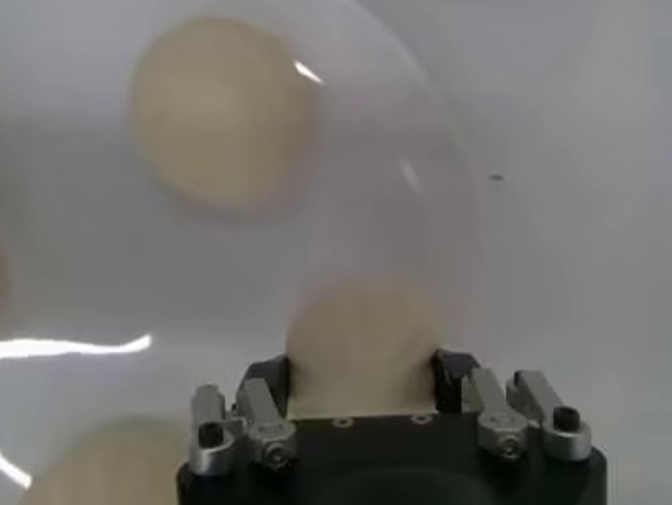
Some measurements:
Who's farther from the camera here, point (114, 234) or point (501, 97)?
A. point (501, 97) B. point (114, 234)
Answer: A
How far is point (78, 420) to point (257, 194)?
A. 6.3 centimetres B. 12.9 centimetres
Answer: B
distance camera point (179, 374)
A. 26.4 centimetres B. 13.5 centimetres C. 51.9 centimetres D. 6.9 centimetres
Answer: A
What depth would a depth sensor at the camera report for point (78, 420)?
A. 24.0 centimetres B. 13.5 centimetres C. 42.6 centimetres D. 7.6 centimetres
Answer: A
